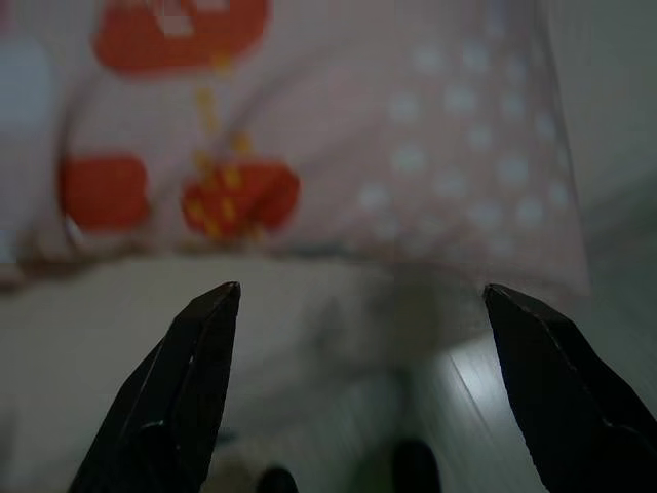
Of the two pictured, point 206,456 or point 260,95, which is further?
point 260,95

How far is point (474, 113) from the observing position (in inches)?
8.08

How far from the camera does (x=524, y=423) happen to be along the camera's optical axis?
0.298ft

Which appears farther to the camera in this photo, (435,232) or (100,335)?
(100,335)

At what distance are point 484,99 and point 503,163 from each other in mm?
33

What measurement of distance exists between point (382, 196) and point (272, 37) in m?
0.098

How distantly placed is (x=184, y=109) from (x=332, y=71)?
0.255 ft

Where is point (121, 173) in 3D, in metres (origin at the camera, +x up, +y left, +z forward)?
(0.035, 0.115, 0.224)

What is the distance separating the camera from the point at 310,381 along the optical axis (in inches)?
13.03

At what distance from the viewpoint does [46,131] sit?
223mm

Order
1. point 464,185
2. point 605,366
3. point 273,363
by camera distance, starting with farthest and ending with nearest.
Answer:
point 273,363, point 464,185, point 605,366

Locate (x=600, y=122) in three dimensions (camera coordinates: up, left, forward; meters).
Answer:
(0.088, -0.204, 0.322)

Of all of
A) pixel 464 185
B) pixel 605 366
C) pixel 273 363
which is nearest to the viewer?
pixel 605 366

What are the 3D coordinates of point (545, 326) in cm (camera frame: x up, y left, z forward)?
(-1.8, -4.3, 8.4)

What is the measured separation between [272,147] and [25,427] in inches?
10.99

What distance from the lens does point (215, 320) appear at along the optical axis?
0.089m

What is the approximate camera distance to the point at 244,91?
0.209 m

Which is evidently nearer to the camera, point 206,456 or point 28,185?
point 206,456

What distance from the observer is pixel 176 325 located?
84mm

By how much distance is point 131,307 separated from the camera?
1.021ft

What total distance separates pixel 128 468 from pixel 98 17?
0.252 metres

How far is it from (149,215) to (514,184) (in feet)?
0.653

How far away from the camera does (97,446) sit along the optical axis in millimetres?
63
